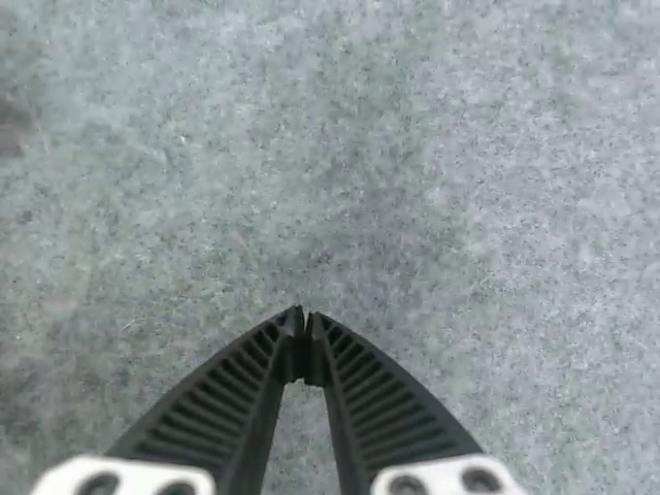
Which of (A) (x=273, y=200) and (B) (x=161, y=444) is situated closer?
(B) (x=161, y=444)

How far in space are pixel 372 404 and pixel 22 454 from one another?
0.126 m

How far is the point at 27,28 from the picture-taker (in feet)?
0.578

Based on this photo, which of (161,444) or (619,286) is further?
(619,286)

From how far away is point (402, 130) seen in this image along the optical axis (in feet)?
0.579

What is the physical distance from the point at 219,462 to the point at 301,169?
11.3 cm

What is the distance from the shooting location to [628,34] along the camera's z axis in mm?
189

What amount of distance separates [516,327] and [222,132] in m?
0.127

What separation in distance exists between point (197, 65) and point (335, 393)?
0.136 meters

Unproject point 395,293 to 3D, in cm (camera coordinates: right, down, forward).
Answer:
(2.5, 1.8, 16.5)

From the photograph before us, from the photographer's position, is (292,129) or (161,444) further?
(292,129)

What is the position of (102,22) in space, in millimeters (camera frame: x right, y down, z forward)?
(-84, -84, 178)

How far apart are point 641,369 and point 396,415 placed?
0.124 m

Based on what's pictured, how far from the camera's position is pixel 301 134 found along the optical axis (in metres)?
0.174

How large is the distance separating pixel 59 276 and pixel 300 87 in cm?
10.9

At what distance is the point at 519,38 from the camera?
7.32 inches

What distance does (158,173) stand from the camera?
0.553 feet

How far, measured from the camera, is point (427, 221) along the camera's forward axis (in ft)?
0.560

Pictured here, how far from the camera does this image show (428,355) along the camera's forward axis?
0.531 ft

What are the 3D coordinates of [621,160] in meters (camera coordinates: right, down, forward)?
(0.113, -0.031, 0.179)

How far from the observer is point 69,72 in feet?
0.571
